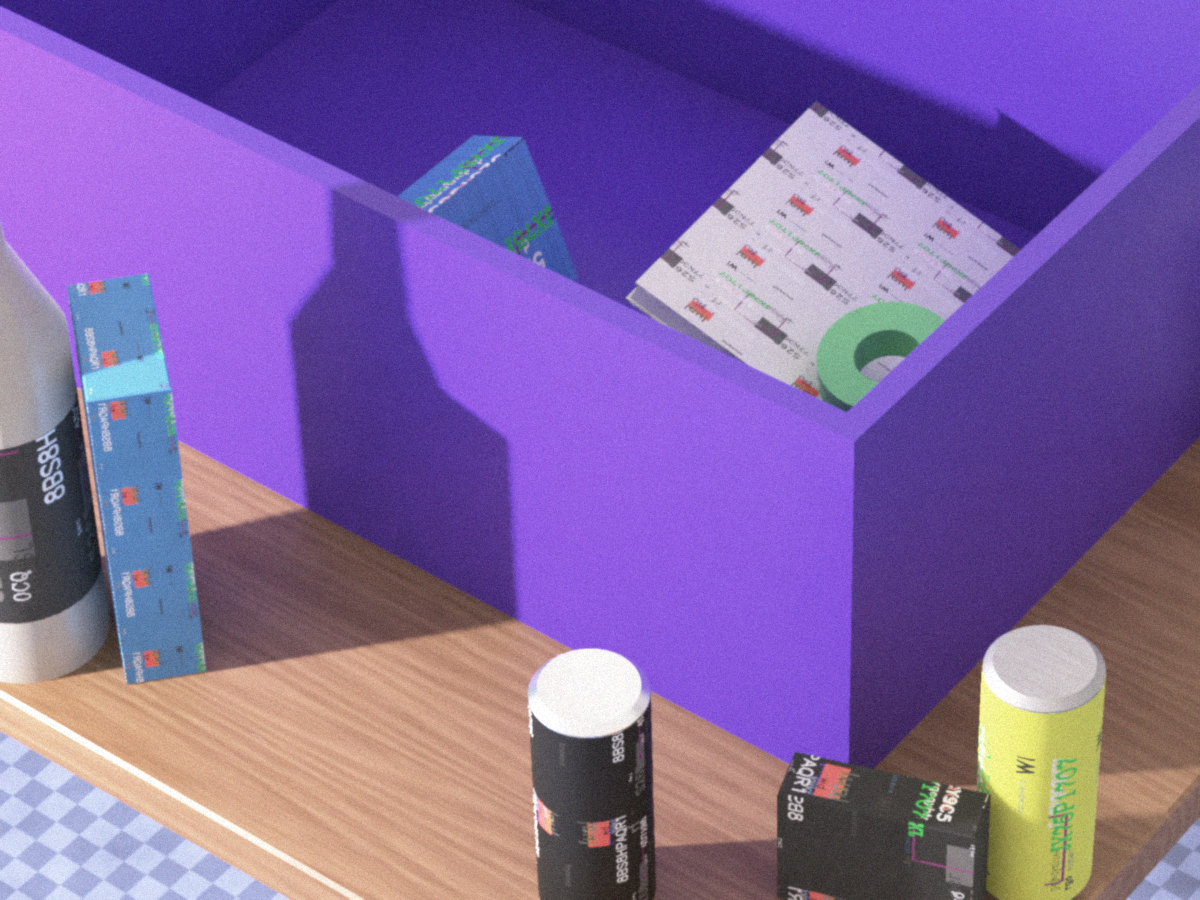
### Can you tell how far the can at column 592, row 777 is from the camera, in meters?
1.87 m.

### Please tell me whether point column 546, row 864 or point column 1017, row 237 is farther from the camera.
It would be point column 1017, row 237.

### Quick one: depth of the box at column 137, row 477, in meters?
Depth: 1.98 m.

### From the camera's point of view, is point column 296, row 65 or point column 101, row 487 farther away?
The farther one is point column 296, row 65.

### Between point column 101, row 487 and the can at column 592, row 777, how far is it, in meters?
Around 0.28 m, point to point.

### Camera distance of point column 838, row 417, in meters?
Close to 1.87 m.

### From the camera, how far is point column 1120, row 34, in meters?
Roughly 2.17 m.

